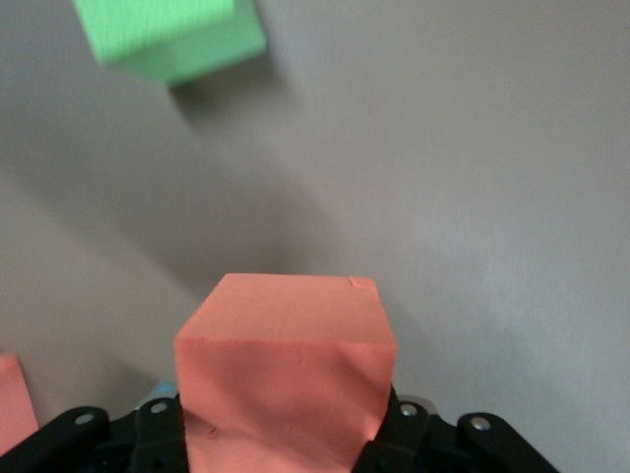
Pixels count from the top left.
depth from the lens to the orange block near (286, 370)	10.6cm.
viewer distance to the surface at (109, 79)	20.8cm.
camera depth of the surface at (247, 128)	21.0cm.
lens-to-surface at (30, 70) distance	20.9cm.
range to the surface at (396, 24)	19.6cm.
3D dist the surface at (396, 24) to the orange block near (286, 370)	18.0cm.
